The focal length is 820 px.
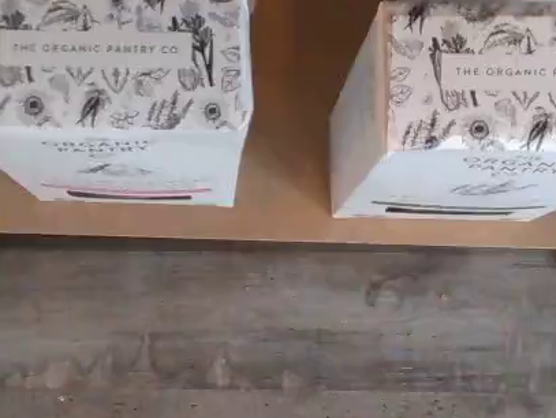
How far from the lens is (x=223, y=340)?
0.559 metres

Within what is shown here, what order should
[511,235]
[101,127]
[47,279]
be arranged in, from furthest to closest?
[47,279] → [511,235] → [101,127]

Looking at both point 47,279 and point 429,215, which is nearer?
point 429,215

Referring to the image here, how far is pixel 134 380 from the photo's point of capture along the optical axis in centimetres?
55.0

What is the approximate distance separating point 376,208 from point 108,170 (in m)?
0.158

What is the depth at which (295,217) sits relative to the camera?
50.8cm

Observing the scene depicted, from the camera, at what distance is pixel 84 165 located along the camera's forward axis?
0.378 m

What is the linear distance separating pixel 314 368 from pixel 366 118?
0.795 feet

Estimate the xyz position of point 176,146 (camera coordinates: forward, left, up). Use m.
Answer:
(0.349, 0.043, 0.027)

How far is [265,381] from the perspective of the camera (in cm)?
55.6

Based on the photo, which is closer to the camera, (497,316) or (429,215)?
(429,215)

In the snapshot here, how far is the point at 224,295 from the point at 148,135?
250 millimetres

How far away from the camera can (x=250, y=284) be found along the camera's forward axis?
0.569 meters

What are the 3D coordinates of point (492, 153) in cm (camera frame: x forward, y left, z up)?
(33.9, -8.6, 2.2)

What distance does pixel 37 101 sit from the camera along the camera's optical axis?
0.322 m

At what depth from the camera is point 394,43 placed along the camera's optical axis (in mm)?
331

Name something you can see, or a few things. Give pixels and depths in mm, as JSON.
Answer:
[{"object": "pink strip", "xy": [115, 194], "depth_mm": 454}, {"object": "dark strip", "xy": [448, 209], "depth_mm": 461}]

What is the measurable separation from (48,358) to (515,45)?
368 millimetres
